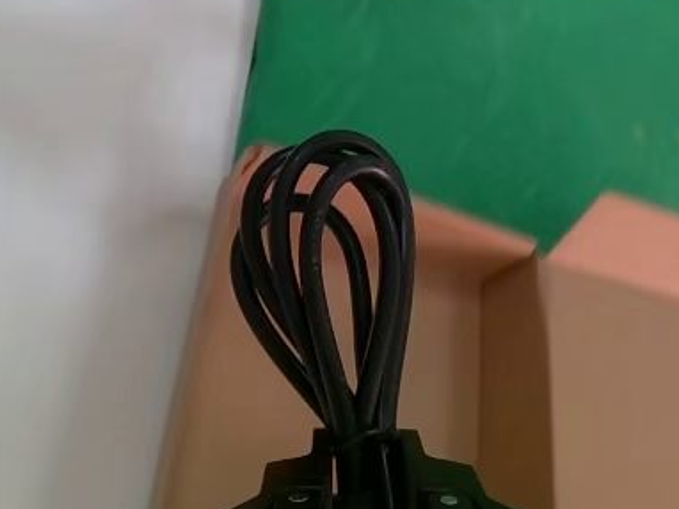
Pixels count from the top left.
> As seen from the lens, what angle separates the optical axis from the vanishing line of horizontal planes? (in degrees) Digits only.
57
